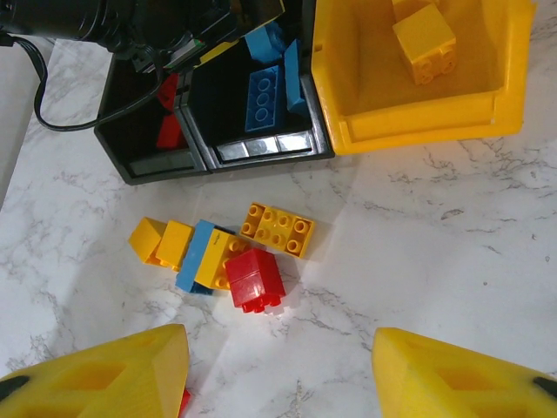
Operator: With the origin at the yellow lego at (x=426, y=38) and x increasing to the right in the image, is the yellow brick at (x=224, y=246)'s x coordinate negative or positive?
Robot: negative
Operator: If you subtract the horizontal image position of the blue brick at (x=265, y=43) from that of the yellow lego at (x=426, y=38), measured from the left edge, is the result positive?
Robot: yes
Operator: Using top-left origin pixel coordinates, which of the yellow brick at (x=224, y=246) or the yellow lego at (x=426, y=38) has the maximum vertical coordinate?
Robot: the yellow brick
